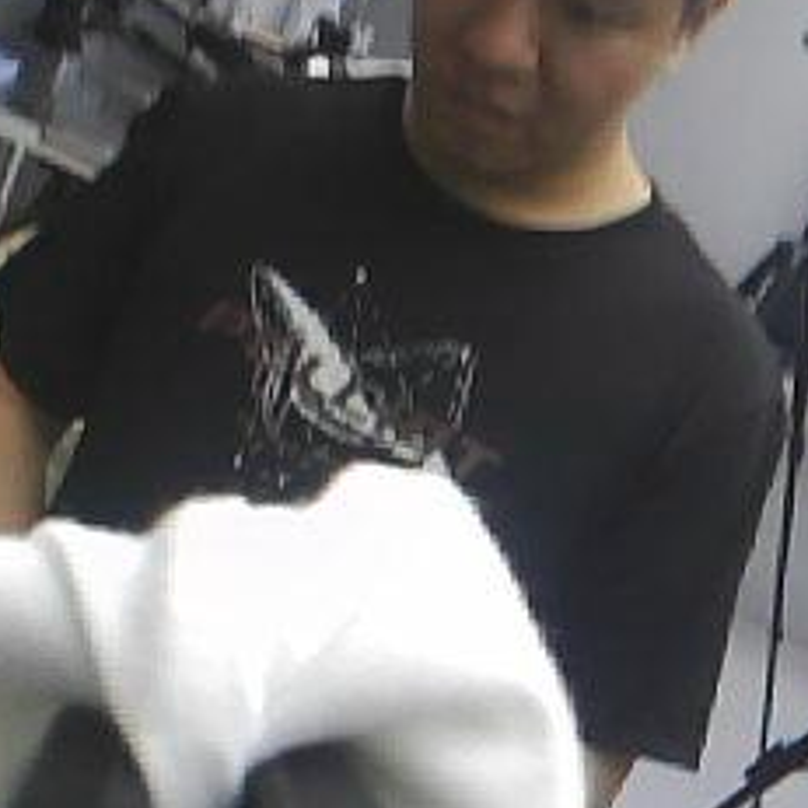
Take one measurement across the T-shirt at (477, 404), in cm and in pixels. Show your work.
Actual size ≈ 45.7 cm
Opposite edges: (50, 218), (752, 524)
Size in pixels = √((752 − 50)² + (524 − 218)²) = 766 px
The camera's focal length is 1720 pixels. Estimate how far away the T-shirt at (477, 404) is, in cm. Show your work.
Distance = focal length × actual size / size in pixels = 1720 × 45.7 / 766 = 102.6 cm
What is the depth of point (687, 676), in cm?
97.2
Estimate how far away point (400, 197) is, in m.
0.972
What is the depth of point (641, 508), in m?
0.956
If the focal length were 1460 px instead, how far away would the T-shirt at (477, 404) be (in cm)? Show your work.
Distance = focal length × actual size / size in pixels = 1460 × 45.7 / 766 = 87.1 cm
